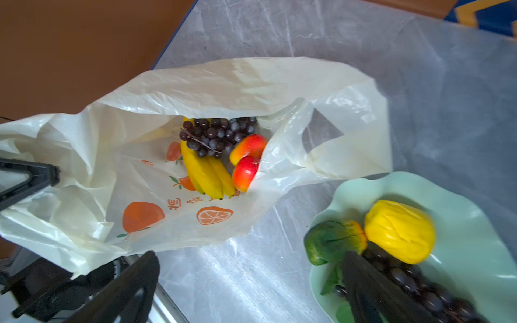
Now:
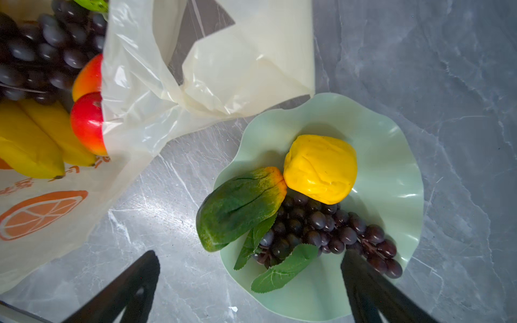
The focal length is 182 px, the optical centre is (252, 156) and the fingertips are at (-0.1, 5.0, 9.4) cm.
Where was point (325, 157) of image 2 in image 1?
[404, 219]
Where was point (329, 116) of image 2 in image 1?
[406, 190]
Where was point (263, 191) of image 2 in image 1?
[349, 235]
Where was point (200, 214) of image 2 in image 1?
[309, 235]
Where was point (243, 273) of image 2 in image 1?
[327, 300]
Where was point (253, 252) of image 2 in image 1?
[338, 284]
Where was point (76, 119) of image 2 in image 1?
[241, 168]
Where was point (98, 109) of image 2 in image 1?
[254, 165]
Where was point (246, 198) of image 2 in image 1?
[338, 236]
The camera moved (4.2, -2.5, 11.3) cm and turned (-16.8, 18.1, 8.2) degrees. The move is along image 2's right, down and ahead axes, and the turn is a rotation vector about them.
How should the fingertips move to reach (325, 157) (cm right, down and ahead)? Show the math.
Same point in image 1: (404, 219)
Lens distortion: small, but non-square pixels can throw off triangulation
Depth ≈ 17.7 cm
Right of the camera = (x − centre x) × depth / focal length = (325 − 252) × 17.7 / 182 = 7.1 cm
Down from the camera = (y − centre y) × depth / focal length = (157 − 156) × 17.7 / 182 = 0.1 cm
Offset = (right, down, depth) − fingertips = (7.1, 0.1, 17.7) − (-0.1, 5.0, 9.4) = (7.2, -4.9, 8.3) cm
Between the fingers? no
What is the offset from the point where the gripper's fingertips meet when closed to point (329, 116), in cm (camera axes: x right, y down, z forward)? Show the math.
Same point in image 1: (406, 190)
Lens distortion: small
Without the rotation = (406, 190) rotated by (16.8, -18.1, -8.2) degrees = (326, 120)
Shift in y = 120 − 116 = 4 px, too small to triangulate
Depth ≈ 19.7 cm
Right of the camera ≈ 8.4 cm
Down from the camera ≈ -4.1 cm
Offset = (right, down, depth) − fingertips = (8.4, -4.1, 19.7) − (-0.1, 5.0, 9.4) = (8.5, -9.1, 10.3) cm
Between the fingers? no
